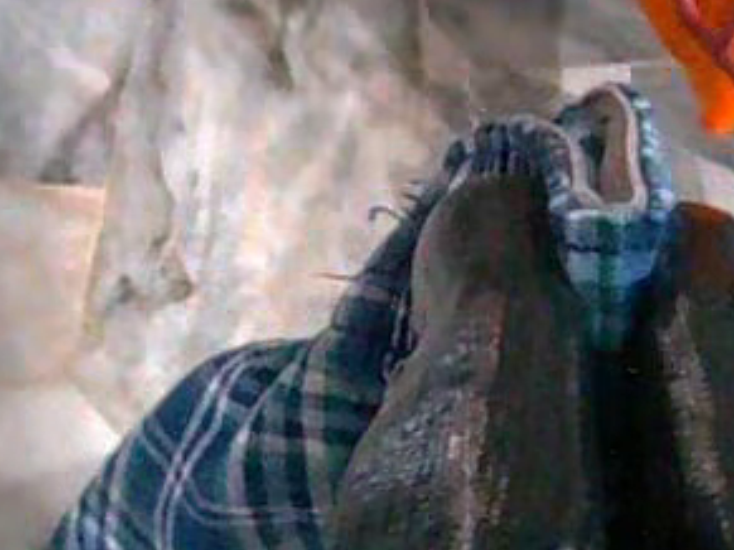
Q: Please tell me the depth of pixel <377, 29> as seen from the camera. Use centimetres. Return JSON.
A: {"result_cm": 114.2}
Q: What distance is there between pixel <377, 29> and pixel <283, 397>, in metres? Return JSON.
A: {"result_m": 1.049}
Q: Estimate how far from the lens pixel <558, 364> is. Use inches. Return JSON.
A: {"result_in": 2.6}
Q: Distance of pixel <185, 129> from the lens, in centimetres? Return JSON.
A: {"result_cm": 102.6}
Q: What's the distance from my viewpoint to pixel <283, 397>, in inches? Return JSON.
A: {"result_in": 5.3}
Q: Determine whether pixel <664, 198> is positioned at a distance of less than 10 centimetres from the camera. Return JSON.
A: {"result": true}
